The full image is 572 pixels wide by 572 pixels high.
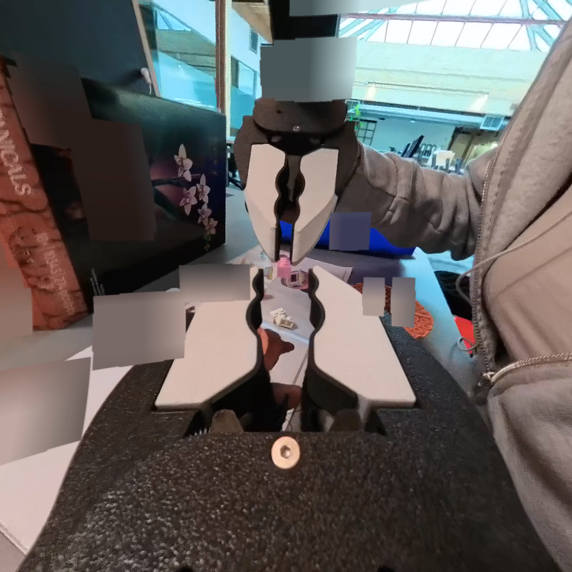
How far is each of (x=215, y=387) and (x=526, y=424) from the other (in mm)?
181

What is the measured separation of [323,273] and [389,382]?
0.199 feet

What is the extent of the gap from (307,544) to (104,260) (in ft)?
0.90

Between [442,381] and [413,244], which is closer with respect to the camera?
[442,381]

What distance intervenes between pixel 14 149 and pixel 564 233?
0.38 meters

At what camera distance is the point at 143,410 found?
0.06 meters

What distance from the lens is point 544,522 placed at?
125 millimetres

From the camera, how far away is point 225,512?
4.2cm

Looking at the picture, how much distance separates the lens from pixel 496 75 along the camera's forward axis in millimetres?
4378

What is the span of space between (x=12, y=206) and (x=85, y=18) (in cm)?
28.7

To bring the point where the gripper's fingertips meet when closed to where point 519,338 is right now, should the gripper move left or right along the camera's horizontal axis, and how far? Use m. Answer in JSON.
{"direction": "right", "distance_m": 0.168}

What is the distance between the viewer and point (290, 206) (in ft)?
0.72

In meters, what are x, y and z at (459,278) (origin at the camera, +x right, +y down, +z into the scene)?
(0.239, -0.010, 0.331)

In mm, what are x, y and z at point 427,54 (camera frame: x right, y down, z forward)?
(2701, -4401, 4566)

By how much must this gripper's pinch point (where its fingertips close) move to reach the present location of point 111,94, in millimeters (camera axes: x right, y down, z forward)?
(-143, -148, 53)

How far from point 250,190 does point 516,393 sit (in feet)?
0.71

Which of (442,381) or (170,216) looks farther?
(170,216)

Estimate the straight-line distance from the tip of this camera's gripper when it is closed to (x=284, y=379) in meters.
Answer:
0.10

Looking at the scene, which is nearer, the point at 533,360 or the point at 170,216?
the point at 533,360

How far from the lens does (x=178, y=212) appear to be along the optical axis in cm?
30.2

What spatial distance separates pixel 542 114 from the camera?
0.20 m

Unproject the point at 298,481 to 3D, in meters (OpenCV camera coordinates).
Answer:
(0.002, 0.037, 0.045)

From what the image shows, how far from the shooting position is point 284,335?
23.7cm

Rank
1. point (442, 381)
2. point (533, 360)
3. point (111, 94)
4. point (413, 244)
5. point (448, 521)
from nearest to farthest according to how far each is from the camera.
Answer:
point (448, 521), point (442, 381), point (533, 360), point (111, 94), point (413, 244)

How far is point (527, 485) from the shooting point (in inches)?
5.39

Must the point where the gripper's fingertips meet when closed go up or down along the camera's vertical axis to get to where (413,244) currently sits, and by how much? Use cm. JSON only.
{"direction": "up", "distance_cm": 4.7}

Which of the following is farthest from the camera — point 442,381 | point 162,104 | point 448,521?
point 162,104
